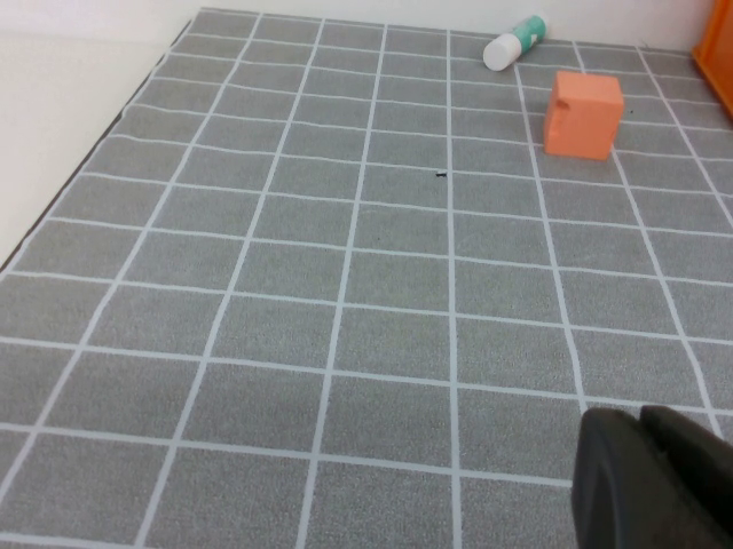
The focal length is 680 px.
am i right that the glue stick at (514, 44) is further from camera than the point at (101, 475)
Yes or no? yes
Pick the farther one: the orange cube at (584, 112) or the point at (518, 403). the orange cube at (584, 112)
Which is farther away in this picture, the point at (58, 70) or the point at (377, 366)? the point at (58, 70)
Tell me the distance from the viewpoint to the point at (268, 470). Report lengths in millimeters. around 241 millimeters
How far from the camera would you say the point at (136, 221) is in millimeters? around 349 millimeters
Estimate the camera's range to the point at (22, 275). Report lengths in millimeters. around 313 millimeters
